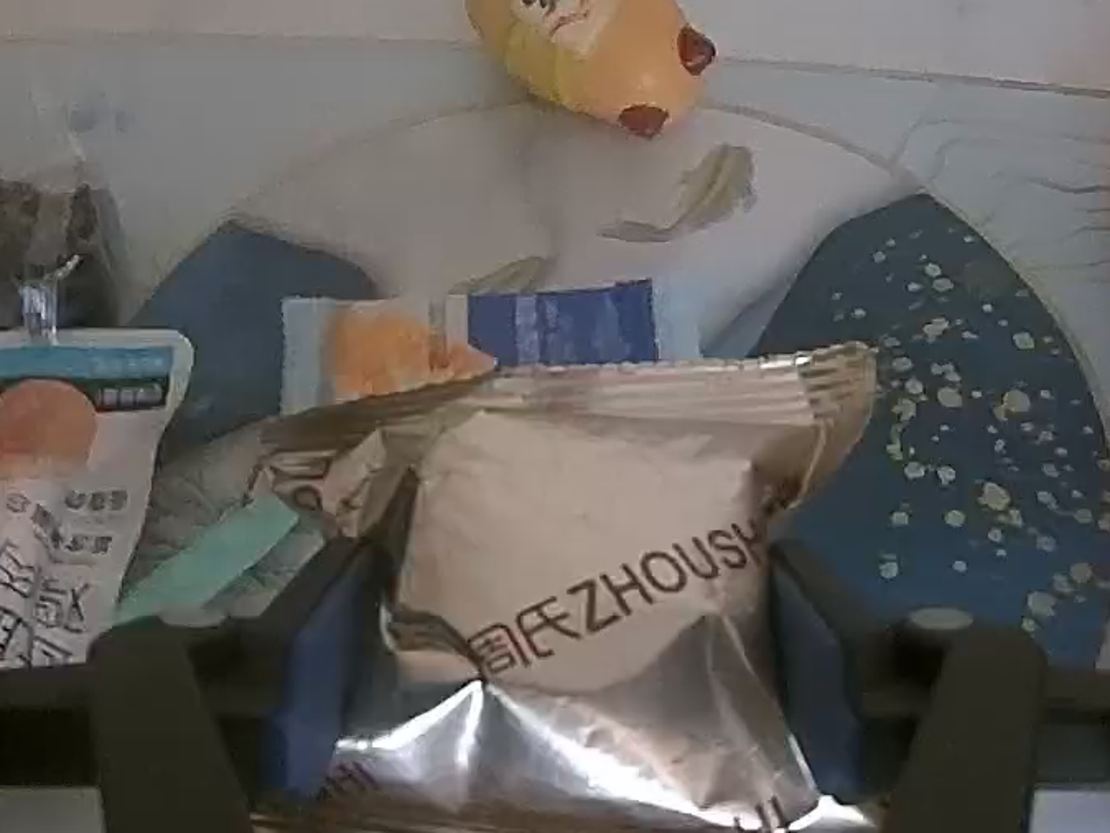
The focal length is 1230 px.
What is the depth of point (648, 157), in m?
0.344
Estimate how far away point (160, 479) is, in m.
0.269
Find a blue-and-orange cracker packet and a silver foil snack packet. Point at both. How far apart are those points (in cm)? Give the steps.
Blue-and-orange cracker packet: at (470, 333), depth ≈ 27.8 cm
Silver foil snack packet: at (585, 555), depth ≈ 13.0 cm
Offset in the image plane ≈ 3.0 cm
Depth offset = 27.8 - 13.0 = 14.8 cm
Total distance = √(offset in the image plane² + depth offset²) = √(3.0² + 14.8²) = 15.1 cm
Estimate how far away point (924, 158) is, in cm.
34.3
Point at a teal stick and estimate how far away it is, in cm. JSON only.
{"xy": [214, 555], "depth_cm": 24.7}
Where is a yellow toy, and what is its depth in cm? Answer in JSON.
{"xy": [585, 37], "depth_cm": 32.0}
